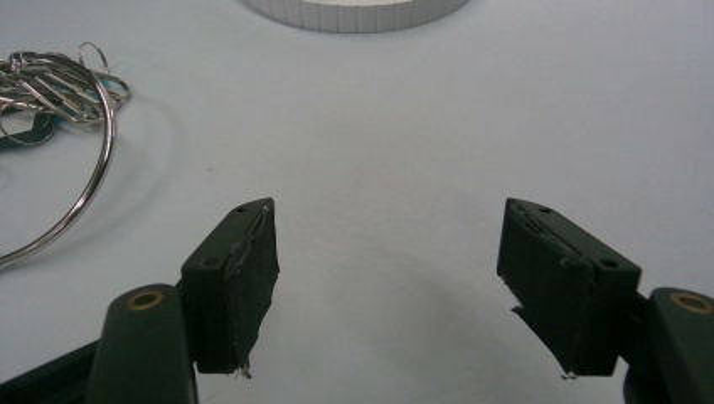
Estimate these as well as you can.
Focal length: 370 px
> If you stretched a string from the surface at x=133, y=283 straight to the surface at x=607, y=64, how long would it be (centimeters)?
about 23.8 cm
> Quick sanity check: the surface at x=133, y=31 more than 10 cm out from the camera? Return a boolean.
true
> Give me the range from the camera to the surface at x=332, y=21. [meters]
about 0.194 m
